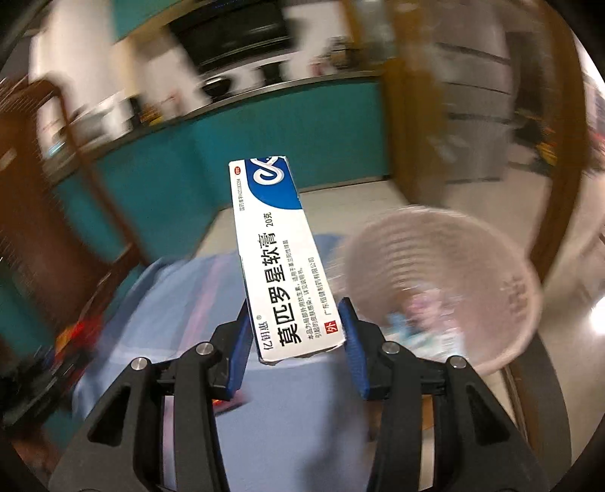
pixel (x=158, y=371) compared to pixel (x=409, y=158), nearer: Pixel (x=158, y=371)
true distance pixel (x=341, y=383) to pixel (x=428, y=294): 22.9 cm
deeper of pixel (x=428, y=294) and pixel (x=138, y=123): Pixel (x=138, y=123)
pixel (x=347, y=224) depth: 123.1 cm
camera depth of pixel (x=341, y=383): 21.4 cm
